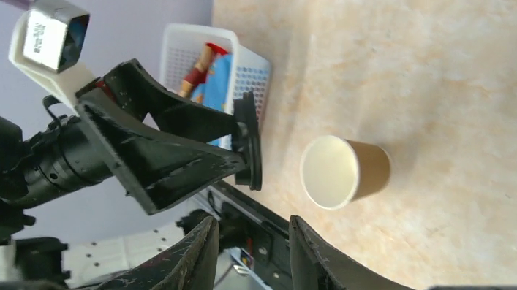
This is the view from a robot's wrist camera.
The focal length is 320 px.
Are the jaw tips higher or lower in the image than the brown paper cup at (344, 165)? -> The jaw tips are lower in the image.
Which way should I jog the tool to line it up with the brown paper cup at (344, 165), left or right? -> That's right.
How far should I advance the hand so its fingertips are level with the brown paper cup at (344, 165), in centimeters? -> Estimated 17.8 centimeters.
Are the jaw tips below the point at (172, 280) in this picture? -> No.
